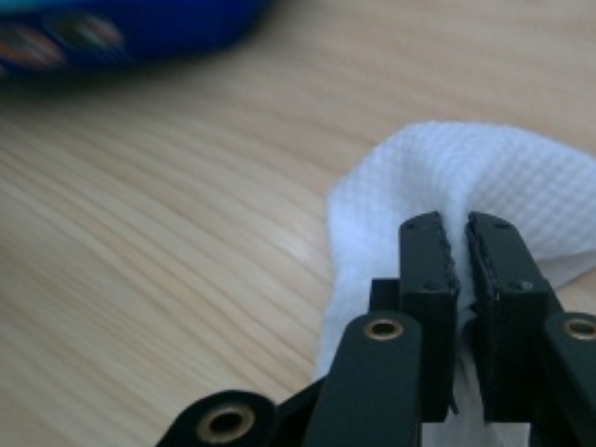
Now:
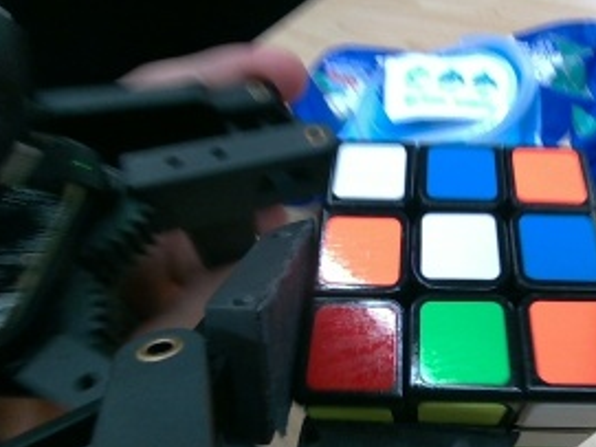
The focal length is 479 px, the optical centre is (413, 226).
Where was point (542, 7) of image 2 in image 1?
out of view
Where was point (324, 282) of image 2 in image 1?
out of view
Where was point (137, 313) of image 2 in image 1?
out of view
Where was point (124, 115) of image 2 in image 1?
out of view
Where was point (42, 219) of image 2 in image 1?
out of view
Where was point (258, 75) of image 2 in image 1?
out of view
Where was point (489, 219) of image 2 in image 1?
out of view
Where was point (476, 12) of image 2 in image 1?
out of view
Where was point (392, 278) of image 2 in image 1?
out of view
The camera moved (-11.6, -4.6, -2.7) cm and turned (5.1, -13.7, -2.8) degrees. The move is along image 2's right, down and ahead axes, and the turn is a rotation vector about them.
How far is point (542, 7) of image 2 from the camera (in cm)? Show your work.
Match in image 1: out of view, so can't triangulate
Depth ≈ 36.5 cm
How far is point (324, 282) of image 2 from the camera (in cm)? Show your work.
Match in image 1: out of view, so can't triangulate
Depth ≈ 8.5 cm
